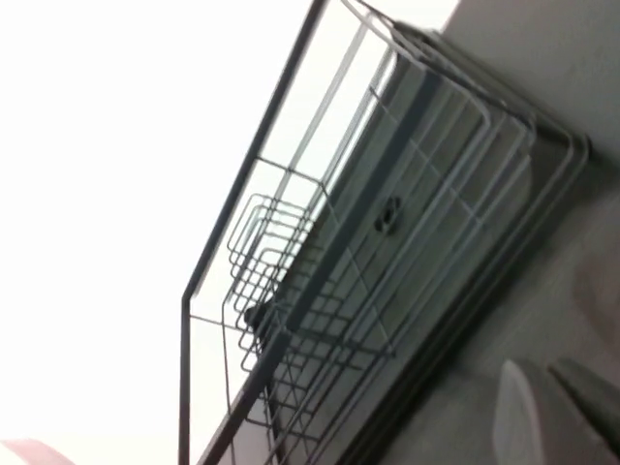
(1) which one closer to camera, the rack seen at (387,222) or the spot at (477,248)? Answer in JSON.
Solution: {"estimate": "spot at (477,248)"}
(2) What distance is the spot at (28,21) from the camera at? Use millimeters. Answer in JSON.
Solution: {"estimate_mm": 549}
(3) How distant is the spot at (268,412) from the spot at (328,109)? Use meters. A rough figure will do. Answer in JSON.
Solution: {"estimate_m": 0.34}
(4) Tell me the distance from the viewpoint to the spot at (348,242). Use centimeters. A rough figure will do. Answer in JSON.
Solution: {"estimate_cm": 38}
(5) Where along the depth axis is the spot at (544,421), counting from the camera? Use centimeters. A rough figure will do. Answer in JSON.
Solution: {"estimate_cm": 9}
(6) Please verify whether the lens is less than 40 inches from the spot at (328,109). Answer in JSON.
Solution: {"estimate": true}
